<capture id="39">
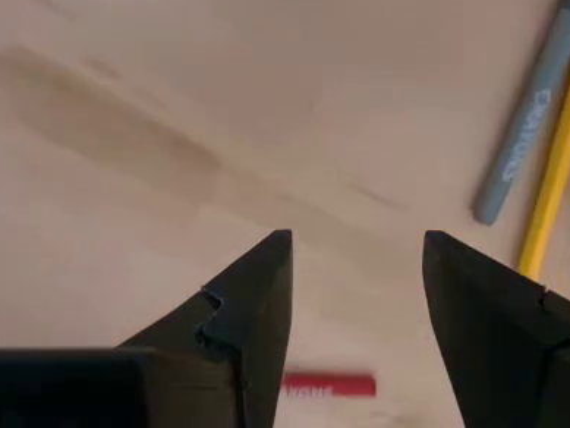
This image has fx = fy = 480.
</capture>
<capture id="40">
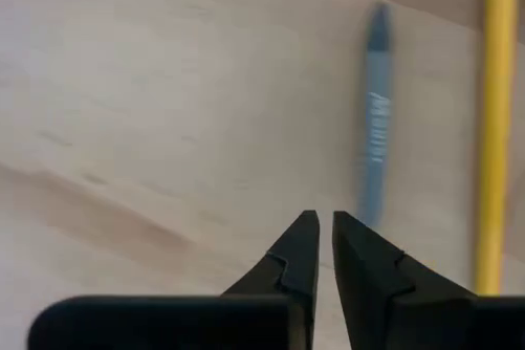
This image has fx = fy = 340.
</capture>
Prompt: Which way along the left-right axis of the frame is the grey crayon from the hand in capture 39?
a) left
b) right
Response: b)

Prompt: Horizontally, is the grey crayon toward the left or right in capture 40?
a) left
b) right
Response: b)

